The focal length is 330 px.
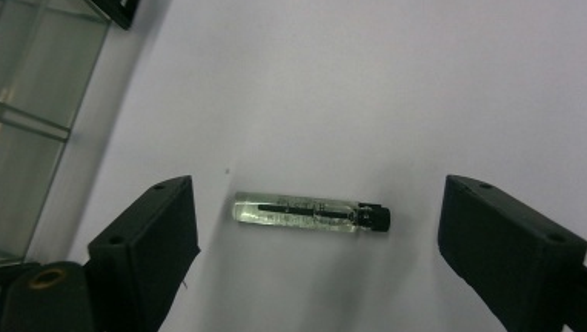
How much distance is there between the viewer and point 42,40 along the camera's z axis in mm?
128

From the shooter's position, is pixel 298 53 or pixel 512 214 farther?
pixel 298 53

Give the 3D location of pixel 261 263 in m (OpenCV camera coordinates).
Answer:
(-0.011, 0.034, 0.114)

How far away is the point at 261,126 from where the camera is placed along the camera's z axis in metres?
0.121

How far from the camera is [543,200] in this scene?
0.369ft

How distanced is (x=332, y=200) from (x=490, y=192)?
1.90 inches

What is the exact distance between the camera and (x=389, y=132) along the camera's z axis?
0.118m

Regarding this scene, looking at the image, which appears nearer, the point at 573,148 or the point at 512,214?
the point at 512,214

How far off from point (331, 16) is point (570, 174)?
10.1 centimetres

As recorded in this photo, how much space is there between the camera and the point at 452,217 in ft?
0.285

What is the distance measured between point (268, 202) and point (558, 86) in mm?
110

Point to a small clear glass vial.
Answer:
[300,214]

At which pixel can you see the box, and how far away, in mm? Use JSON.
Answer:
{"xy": [13, 102], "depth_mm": 127}

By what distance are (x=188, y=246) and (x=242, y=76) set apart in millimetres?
68

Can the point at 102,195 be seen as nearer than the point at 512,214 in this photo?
No

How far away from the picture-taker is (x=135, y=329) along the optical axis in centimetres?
6.0

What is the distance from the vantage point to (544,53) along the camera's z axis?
0.392 ft

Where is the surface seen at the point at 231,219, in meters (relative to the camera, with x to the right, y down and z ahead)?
(-0.022, 0.019, 0.117)

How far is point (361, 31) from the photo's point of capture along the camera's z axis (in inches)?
4.88
